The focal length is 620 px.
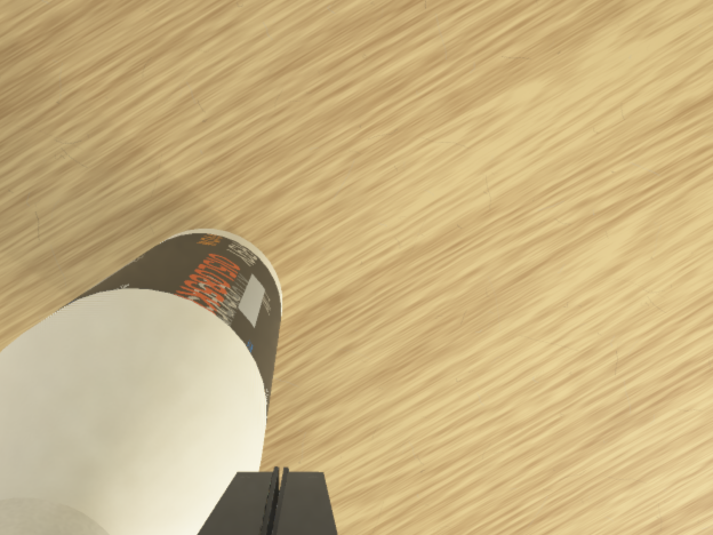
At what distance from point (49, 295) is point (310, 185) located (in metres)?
0.12

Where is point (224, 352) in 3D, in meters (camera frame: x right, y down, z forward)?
(-0.029, 0.019, 0.137)

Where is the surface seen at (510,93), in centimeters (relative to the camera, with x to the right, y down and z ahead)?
(6.5, -7.4, 26.0)

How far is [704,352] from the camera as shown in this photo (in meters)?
0.29

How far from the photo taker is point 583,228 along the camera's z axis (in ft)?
0.90

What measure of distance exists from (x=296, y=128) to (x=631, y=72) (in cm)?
14.5

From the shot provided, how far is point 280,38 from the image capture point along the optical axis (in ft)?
0.81

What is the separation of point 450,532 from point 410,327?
0.10m

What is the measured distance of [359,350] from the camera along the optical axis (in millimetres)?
276

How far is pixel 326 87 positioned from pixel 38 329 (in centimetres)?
16.1

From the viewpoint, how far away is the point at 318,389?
0.28 m

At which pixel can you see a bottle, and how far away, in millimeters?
(137, 397), 116 millimeters

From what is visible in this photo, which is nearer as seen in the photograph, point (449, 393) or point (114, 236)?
point (114, 236)

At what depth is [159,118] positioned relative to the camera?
25.0 centimetres

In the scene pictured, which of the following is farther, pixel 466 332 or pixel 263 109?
pixel 466 332

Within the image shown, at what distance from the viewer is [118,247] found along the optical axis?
259 millimetres

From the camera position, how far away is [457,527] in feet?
0.98
